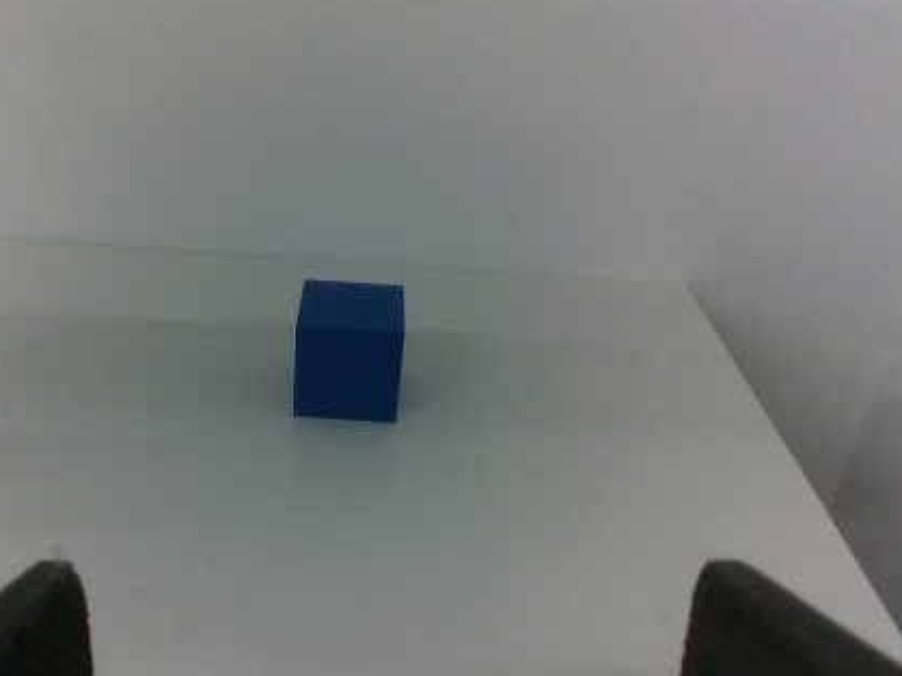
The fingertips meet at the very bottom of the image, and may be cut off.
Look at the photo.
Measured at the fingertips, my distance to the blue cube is 34.0 cm.
